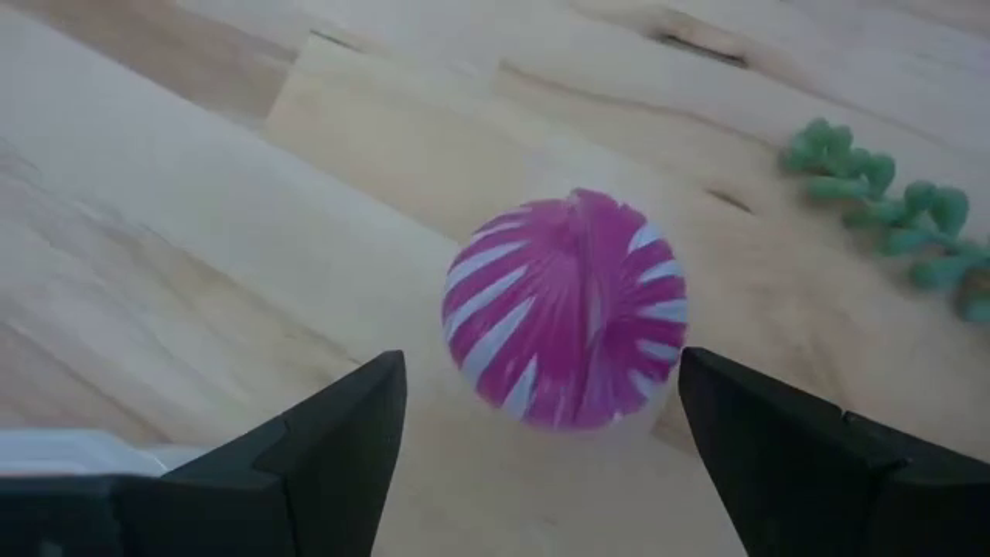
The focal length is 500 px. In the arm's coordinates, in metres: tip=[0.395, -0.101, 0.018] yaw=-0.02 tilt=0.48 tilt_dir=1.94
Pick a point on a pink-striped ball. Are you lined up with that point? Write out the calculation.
Pink-striped ball: pixel (565, 310)
Spot straight below the gripper: (546, 367)
Error right in the image ≈ 0.005 m
Error up in the image ≈ 0.012 m
Image right, in the arm's axes = (cos(yaw), sin(yaw)) = (cos(-0.02), sin(-0.02)) = (1.000, -0.020)
Image up, in the arm's axes = (-sin(yaw), cos(yaw)) = (0.020, 1.000)
Move = error right × image right + error up × image up = 0.005 × (1.000, -0.020) + 0.012 × (0.020, 1.000) = (0.005, 0.012) m
Goal = tip + move = (0.395, -0.101) + (0.005, 0.012) = (0.400, -0.089) m
Distance to move = √(0.005² + 0.012²) = 0.013 m
Lined up (within 0.02 m)? 0.013 < 0.02, so yes
